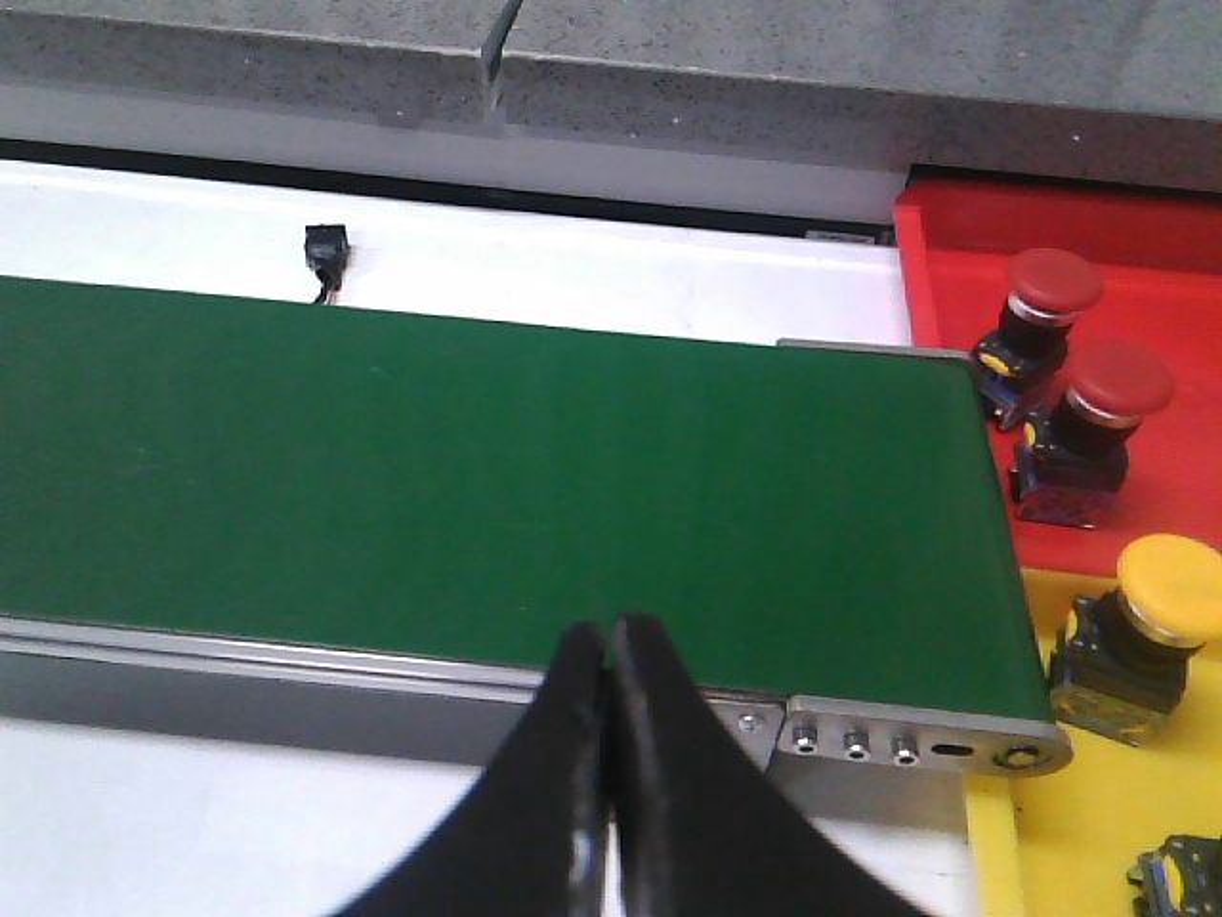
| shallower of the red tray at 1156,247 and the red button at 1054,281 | the red button |
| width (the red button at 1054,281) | 0.035 metres |
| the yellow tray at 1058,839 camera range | 0.312 metres |
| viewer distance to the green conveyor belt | 0.318 metres |
